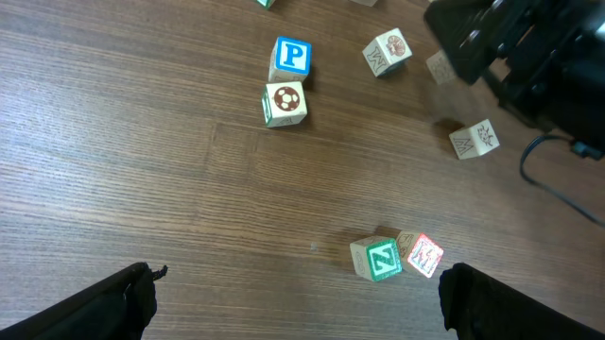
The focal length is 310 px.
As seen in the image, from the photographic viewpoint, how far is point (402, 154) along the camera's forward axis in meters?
0.31

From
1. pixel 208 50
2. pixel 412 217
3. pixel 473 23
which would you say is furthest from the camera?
pixel 412 217

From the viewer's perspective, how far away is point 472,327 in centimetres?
8.3

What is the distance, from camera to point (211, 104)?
26.6cm

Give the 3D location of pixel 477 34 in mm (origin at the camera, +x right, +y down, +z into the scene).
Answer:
(113, -88, 196)

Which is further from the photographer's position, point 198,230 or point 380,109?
point 380,109

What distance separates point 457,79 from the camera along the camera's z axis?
34.6cm

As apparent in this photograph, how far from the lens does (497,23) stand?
0.19m

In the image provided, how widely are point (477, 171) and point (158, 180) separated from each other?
32.3 cm

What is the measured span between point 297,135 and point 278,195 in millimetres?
59

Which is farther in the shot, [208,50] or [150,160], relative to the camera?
[208,50]

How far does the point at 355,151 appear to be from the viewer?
0.30m

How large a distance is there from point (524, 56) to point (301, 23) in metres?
0.20

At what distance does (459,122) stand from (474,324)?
0.30 metres

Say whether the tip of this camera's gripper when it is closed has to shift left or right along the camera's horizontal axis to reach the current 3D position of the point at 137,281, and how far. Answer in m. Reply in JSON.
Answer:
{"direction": "left", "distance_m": 0.046}

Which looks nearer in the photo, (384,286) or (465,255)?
(384,286)

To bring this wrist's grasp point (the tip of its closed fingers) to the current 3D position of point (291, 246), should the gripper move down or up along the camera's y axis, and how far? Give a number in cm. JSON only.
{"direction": "down", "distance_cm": 3.2}

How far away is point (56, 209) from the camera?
22.3 centimetres

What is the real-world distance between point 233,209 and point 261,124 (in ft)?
0.26

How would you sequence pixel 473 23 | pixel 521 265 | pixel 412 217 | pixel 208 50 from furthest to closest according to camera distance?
pixel 521 265 > pixel 412 217 > pixel 208 50 > pixel 473 23

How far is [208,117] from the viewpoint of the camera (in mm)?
264

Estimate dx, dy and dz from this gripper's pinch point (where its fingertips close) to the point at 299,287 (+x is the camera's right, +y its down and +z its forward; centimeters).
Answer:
(-0.2, 6.7, 16.9)

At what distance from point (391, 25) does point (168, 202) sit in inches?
11.34

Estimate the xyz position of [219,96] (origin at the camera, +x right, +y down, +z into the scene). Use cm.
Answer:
(-7.3, -6.5, 26.9)

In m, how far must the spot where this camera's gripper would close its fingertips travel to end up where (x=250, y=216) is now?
0.17

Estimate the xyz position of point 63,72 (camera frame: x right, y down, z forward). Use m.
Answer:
(-0.187, -0.077, 0.238)

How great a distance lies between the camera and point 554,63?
18.4 centimetres
